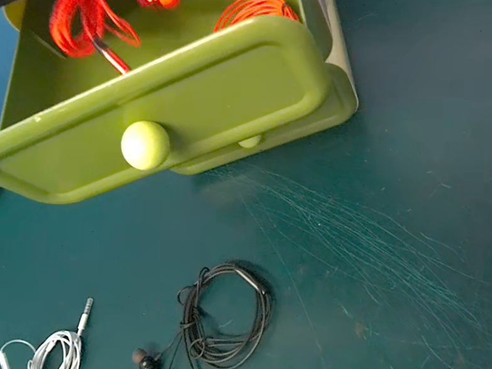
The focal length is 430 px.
1. Hey, how wide's the round knob located at (144, 140), in mm? Roughly is fine. Don't use digits.
twenty-four millimetres
2. How far from the camera would you say the round knob located at (144, 140) is, in mm? Roughly is fine. Don't use digits.
two hundred fourteen millimetres
